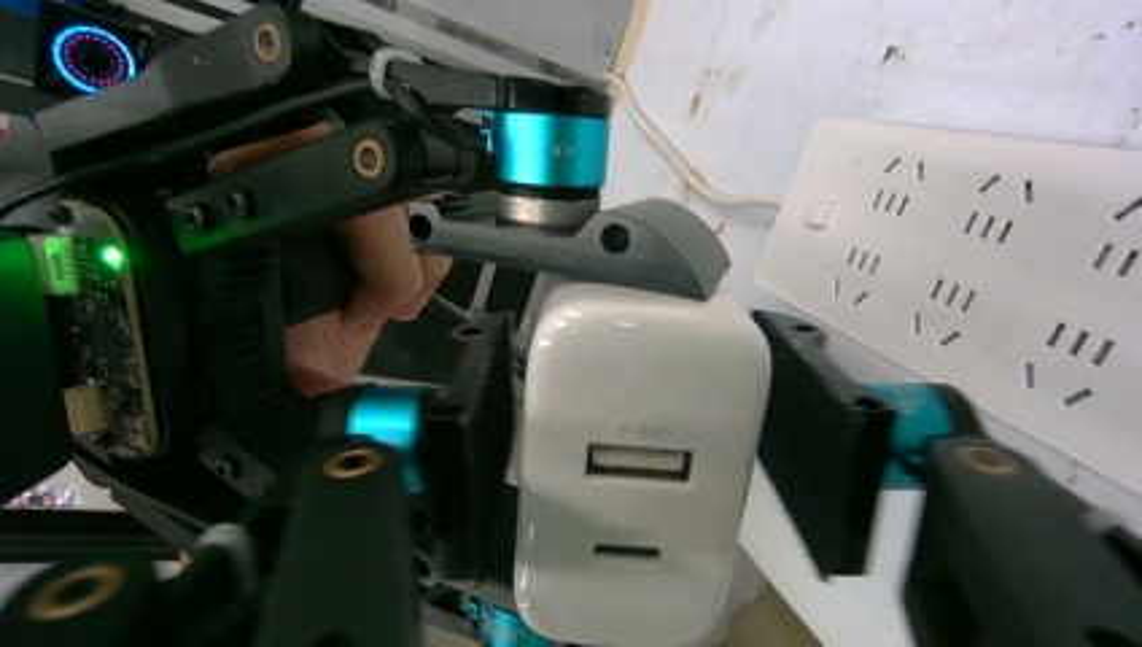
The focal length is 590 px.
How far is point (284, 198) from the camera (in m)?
0.074
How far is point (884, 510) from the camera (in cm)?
24.4
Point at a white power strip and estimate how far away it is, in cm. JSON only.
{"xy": [954, 246], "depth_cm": 20.9}
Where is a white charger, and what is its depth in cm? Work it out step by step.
Position in the image: (647, 362)
Edge pixels: (519, 458), (748, 477)
Size in pixels = sqrt((748 - 519)**2 + (477 - 458)**2) = 230 px
Physical size ~ 2.2 cm
Depth = focal length * physical size / size in pixels = 590 * 2.2 / 230 = 5.6 cm
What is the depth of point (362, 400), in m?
0.093
